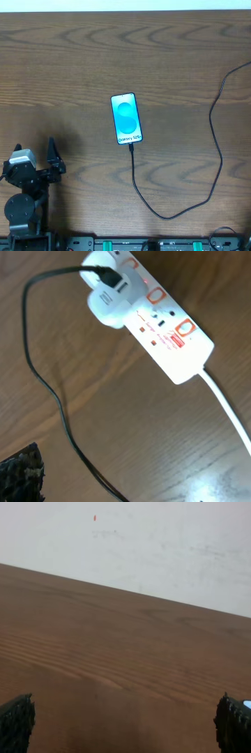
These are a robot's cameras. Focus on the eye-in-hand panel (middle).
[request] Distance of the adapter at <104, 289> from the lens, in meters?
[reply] That's 0.255 m.
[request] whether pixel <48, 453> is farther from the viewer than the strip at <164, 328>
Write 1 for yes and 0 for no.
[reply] 1
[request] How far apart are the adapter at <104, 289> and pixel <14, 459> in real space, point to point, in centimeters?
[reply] Straight line: 21.3 cm.
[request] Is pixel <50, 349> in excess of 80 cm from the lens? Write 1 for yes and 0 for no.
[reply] 0
